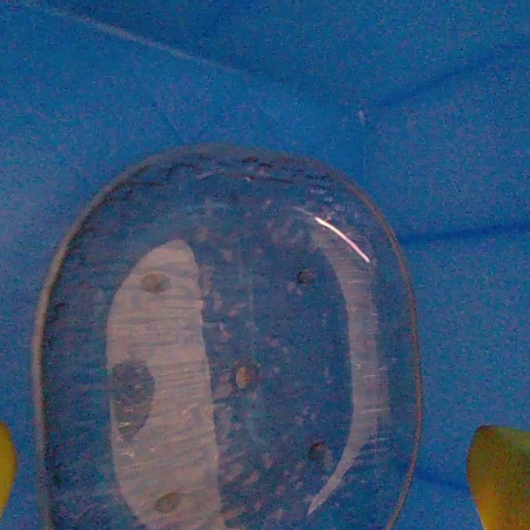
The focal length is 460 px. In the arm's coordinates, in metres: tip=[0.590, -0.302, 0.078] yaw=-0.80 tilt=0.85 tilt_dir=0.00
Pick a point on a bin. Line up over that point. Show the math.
Bin: at (33, 141)
Spot straight below the gripper: (137, 414)
Gap right in the picture ≈ -0.031 m
Gap up in the picture ≈ 0.073 m
Picture right, in the arm's axes = (cos(yaw), sin(yaw)) = (cos(-0.80), sin(-0.80)) = (0.697, -0.717)
Picture up, in the arm's axes = (-sin(yaw), cos(yaw)) = (0.717, 0.697)
Move = gap right * picture right + gap up * picture up = -0.031 * (0.697, -0.717) + 0.073 * (0.717, 0.697) = (0.031, 0.073) m
Goal = tip + move = (0.590, -0.302) + (0.031, 0.073) = (0.621, -0.229) m
Distance to move = sqrt(0.031^2 + 0.073^2) = 0.079 m
Lined up already (within 0.02 m)? 0.079 >= 0.02, so no
